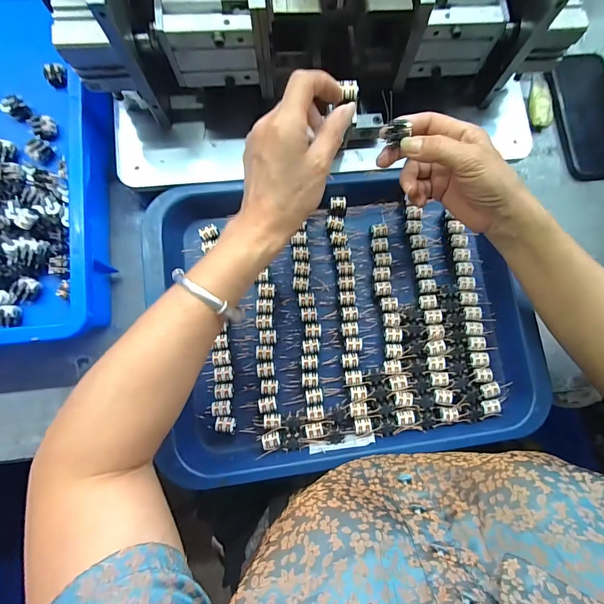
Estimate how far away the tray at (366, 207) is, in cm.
38.3
